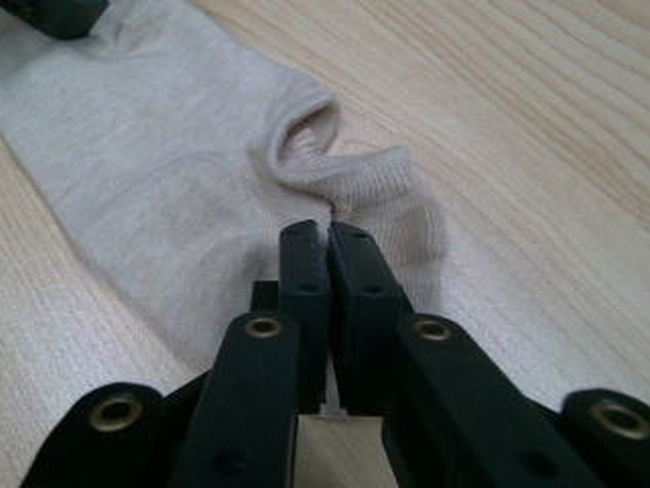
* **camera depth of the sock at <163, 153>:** 11.6 cm
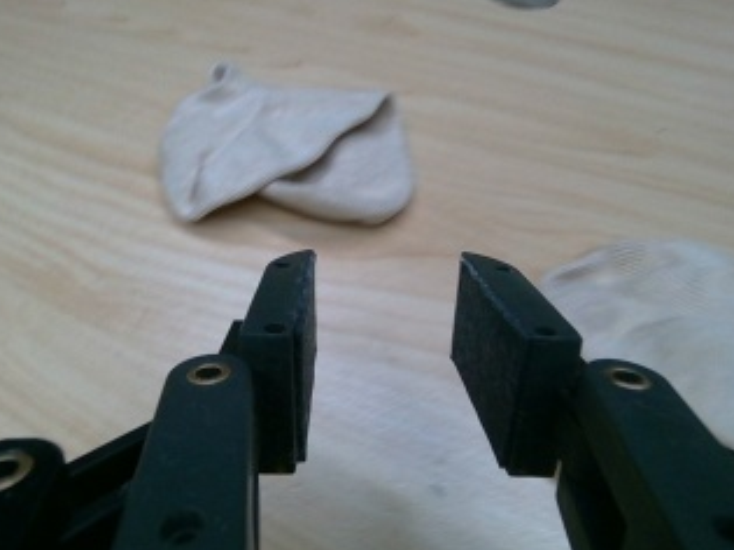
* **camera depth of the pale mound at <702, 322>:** 18.0 cm
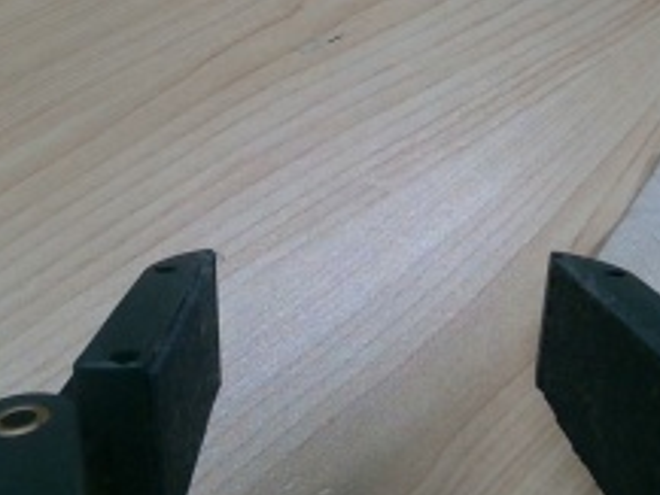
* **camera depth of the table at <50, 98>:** 20.1 cm
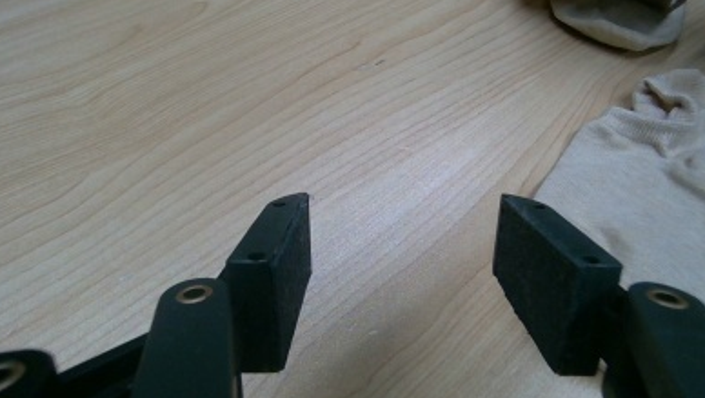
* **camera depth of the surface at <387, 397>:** 12.6 cm
